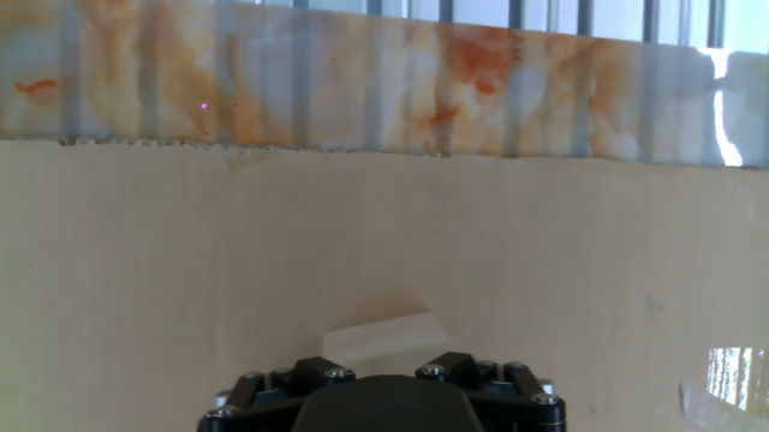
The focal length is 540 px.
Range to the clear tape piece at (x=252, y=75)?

29.7 centimeters

